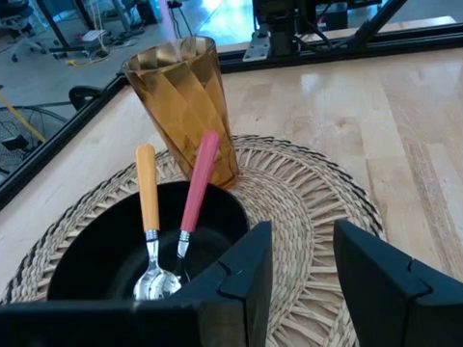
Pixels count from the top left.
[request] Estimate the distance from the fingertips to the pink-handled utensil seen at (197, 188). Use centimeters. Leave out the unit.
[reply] 19.1
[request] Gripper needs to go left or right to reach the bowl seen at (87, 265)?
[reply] left
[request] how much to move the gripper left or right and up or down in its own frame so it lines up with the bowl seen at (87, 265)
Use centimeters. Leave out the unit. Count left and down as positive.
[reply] (17.1, 10.9)
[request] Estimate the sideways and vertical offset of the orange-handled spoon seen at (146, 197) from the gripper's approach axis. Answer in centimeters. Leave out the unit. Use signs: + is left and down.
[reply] (12.6, 6.0)
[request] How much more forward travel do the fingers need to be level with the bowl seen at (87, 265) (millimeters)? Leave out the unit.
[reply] 130
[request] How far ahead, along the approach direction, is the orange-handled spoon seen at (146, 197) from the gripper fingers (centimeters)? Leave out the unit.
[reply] 16.6
